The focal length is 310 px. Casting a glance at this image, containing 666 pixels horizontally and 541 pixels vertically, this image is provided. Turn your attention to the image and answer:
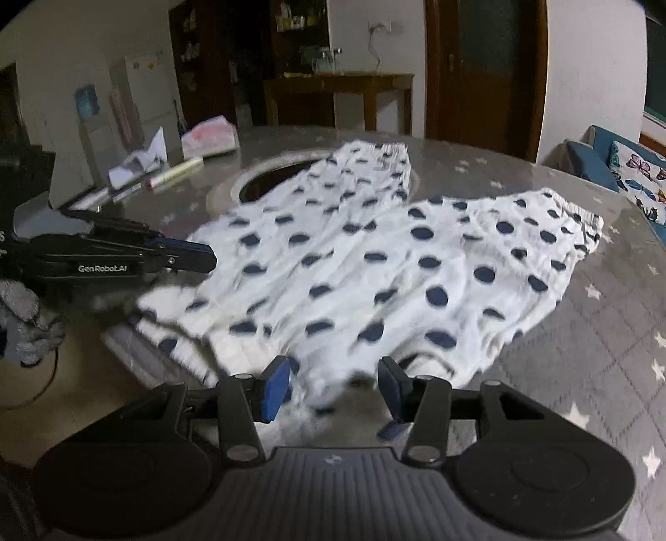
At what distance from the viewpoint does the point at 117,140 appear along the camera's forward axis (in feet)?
8.52

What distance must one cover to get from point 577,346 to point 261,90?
4.13 meters

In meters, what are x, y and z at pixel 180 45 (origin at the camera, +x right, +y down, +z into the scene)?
(-1.925, -3.069, 2.618)

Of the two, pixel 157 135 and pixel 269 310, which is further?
pixel 157 135

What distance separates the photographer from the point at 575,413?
14.7 cm

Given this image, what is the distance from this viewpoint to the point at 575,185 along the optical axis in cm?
43.9

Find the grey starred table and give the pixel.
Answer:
(603, 367)

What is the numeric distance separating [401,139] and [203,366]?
0.62m

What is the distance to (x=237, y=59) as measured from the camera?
2.99 m

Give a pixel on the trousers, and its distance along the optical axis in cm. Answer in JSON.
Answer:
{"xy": [375, 270], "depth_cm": 26.0}

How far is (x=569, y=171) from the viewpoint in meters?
1.21

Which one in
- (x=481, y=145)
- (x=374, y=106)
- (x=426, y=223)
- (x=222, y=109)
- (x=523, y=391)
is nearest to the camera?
(x=523, y=391)

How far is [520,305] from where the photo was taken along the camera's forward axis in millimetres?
222

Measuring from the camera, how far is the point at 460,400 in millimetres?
82

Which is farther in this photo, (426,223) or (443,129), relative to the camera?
(443,129)

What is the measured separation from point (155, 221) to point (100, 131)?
347.6cm

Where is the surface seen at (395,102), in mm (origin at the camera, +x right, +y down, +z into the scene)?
(482, -1443, 2036)

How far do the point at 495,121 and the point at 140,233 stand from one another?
8.124 ft

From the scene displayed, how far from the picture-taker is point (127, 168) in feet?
1.83
